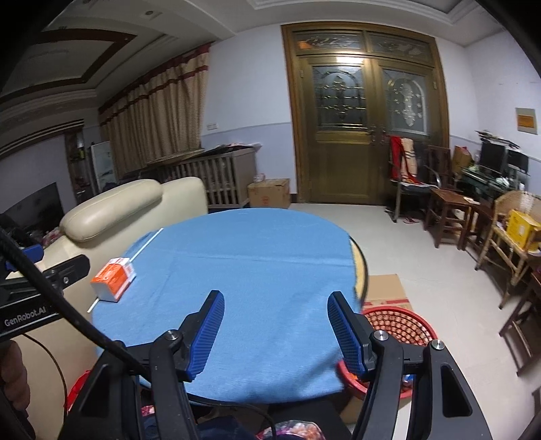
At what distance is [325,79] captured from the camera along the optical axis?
2069 mm

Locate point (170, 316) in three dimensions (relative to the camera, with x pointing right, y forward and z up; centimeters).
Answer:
(-23.8, 41.4, -18.0)

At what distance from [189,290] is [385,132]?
2850 mm

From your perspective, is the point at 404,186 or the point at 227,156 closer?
the point at 404,186

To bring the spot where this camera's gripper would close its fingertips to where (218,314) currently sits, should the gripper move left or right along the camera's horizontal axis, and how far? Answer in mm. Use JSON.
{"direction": "left", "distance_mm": 32}

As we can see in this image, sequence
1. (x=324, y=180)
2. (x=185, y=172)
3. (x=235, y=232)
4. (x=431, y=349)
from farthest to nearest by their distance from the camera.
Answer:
(x=324, y=180)
(x=185, y=172)
(x=235, y=232)
(x=431, y=349)

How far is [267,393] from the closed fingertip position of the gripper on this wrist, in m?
0.245

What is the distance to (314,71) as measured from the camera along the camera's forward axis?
2049 mm

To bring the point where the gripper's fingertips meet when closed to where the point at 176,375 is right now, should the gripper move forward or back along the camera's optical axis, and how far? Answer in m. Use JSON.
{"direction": "back", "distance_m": 0.072}

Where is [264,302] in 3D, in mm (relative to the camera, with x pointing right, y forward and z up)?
(-20, 444, -142)

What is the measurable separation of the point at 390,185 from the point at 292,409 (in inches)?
115.41

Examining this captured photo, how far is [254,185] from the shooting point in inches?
99.21

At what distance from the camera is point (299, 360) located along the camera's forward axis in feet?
0.998

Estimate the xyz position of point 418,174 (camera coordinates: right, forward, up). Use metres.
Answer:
(1.905, 2.138, 0.842)

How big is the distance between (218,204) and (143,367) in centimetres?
257.1

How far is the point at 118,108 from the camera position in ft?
8.687

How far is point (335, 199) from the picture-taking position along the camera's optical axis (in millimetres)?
2825

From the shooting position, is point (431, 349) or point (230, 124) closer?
point (431, 349)

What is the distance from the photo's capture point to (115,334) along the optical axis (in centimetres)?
34.6

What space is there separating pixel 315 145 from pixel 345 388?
2.757 m

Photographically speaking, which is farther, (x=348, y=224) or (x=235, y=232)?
(x=348, y=224)

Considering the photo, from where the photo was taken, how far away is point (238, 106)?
248.4 cm

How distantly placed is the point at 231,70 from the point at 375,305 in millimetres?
3245

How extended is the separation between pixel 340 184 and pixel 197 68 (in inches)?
110.00

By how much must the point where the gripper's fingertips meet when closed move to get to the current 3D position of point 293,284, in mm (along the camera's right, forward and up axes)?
(48, 360, -75)

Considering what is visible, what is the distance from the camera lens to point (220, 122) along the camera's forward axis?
104.39 inches

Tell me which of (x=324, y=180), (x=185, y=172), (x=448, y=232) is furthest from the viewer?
(x=324, y=180)
